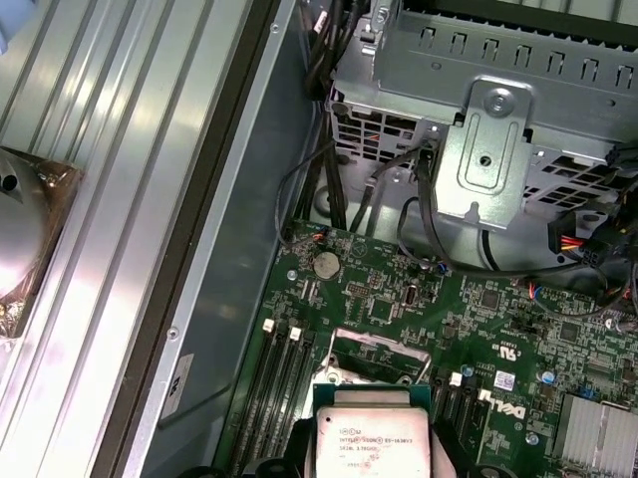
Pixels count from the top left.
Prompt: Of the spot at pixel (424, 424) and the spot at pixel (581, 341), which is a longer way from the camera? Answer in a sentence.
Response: The spot at pixel (581, 341) is further.

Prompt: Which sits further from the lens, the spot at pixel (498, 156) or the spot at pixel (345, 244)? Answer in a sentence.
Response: The spot at pixel (345, 244) is more distant.

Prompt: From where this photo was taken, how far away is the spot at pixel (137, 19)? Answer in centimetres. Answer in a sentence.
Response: It's roughly 35.5 centimetres from the lens.

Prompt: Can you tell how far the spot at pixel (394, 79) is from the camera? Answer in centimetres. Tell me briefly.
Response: Depth: 23.1 centimetres.

